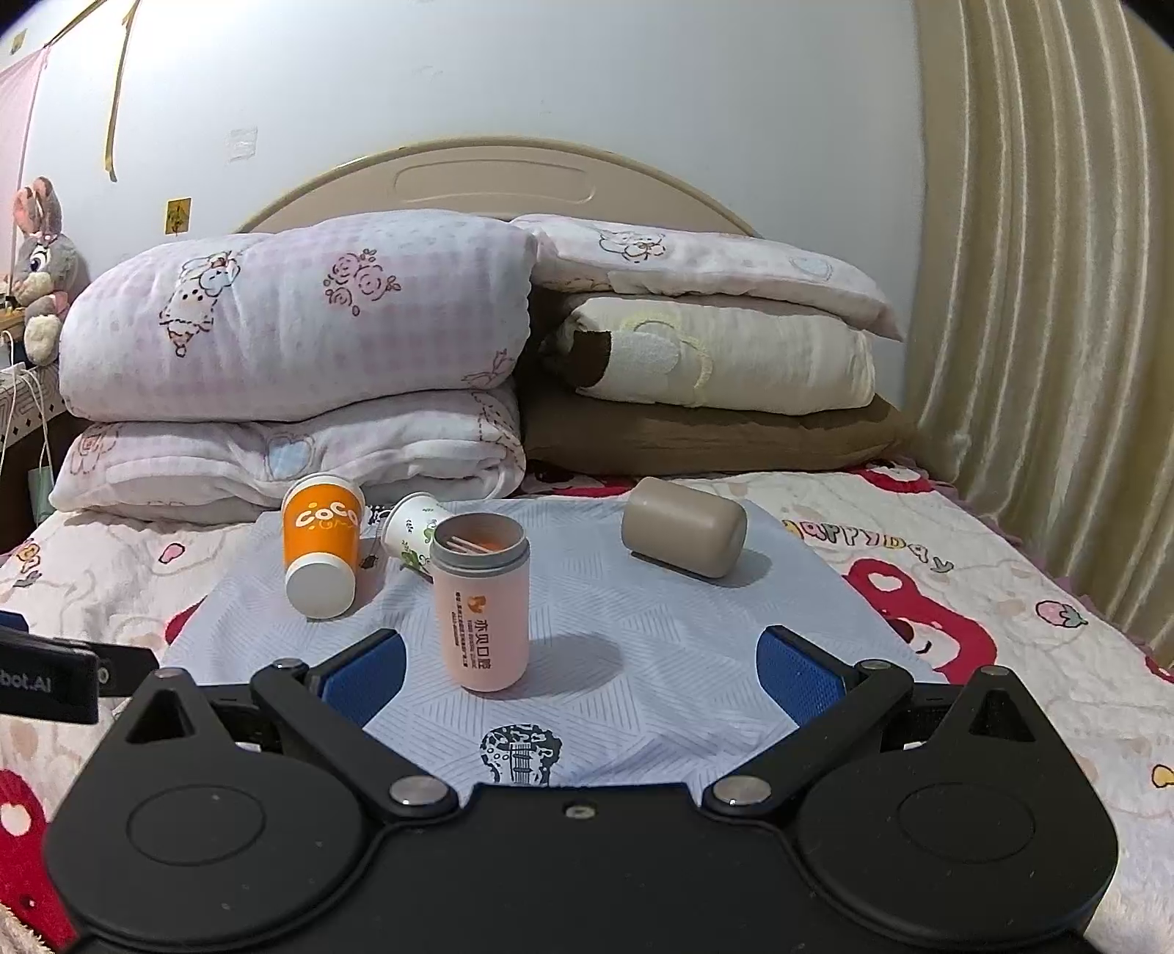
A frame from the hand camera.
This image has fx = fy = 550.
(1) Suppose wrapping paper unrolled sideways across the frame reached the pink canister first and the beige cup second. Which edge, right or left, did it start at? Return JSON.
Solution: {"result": "left"}
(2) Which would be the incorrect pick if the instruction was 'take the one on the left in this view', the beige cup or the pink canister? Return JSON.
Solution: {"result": "the beige cup"}
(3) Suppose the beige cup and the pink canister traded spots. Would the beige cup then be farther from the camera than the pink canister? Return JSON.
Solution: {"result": "no"}
